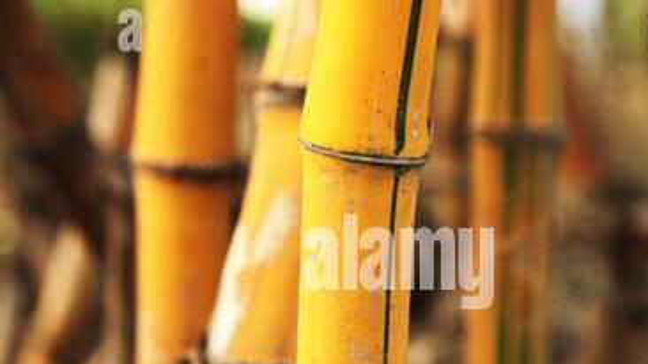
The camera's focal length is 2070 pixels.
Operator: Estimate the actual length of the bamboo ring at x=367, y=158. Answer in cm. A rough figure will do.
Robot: 6 cm
